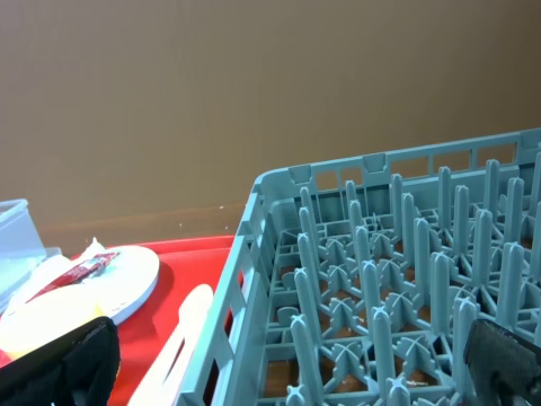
How much more forward travel do the fingers need to be level with the point near (185, 327) (centimetres)? Roughly is fine.
=> 20 cm
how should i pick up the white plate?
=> grip it by the rim and keep it level so nothing on it slides off.
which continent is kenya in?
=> kenya is in africa.
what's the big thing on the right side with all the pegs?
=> a blue-grey plastic dish rack
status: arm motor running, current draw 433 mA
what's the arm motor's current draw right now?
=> it's drawing 433 mA.
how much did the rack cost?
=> can't tell from the photo
Left/right offset of the point near (185, 327) with respect to the end effector (centimetres)? Roughly is fine.
=> left 11 cm
